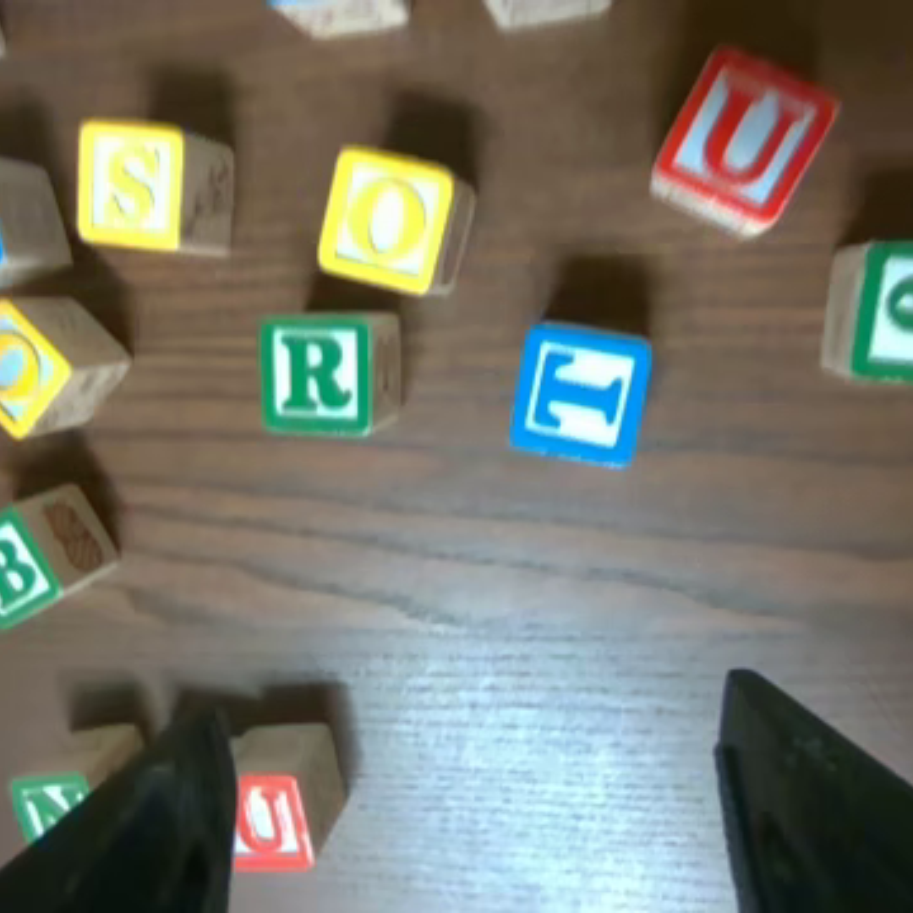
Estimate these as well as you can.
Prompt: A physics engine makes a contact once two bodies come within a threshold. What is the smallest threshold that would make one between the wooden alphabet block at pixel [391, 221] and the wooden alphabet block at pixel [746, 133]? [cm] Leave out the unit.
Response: 4.4

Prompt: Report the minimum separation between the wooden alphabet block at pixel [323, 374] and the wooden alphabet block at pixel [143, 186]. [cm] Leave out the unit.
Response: 2.9

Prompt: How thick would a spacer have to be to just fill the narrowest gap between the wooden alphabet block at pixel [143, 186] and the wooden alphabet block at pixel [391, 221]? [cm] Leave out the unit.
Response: 3.7

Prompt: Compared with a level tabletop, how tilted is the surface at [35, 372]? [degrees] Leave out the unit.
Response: 1

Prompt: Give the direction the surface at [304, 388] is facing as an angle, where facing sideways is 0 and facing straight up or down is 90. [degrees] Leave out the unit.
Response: 90

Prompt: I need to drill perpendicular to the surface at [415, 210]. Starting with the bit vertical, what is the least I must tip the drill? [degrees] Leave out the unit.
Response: 1

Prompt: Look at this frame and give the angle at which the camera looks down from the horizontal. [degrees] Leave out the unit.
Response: 74

